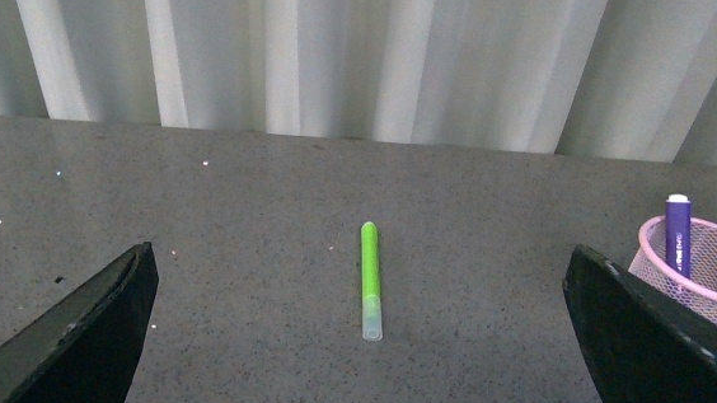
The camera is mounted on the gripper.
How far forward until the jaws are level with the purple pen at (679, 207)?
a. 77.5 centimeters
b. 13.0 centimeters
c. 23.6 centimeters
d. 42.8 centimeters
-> c
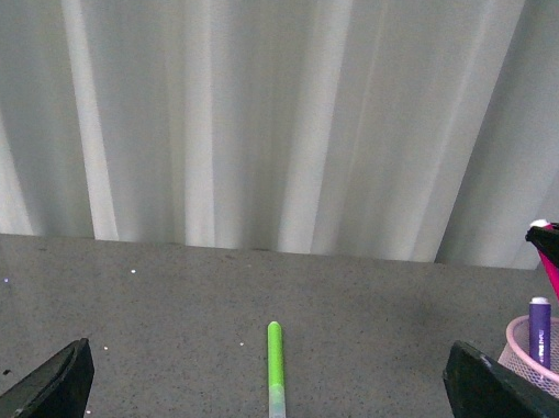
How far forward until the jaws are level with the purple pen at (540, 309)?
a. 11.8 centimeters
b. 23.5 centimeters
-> b
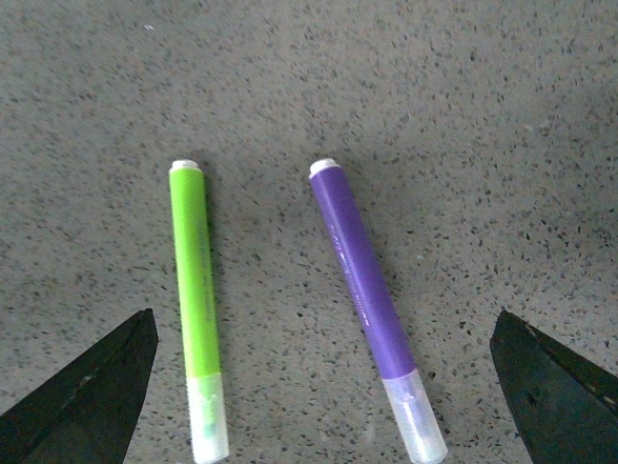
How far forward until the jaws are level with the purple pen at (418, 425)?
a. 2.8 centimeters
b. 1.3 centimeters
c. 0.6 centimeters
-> a
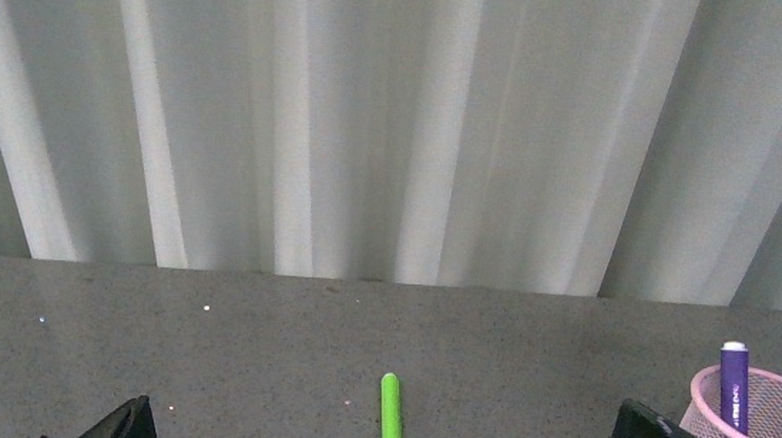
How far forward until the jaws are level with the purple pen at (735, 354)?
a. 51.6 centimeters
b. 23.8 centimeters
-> b
